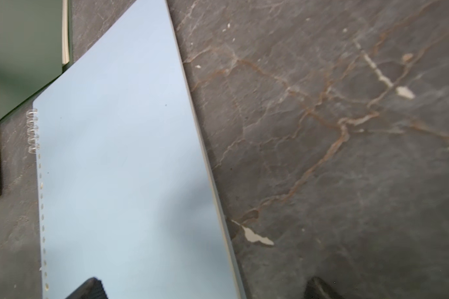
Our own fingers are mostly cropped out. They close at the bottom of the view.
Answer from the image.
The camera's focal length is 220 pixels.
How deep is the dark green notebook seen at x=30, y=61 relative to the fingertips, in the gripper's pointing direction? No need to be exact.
9in
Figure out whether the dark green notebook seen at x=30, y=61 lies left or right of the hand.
left
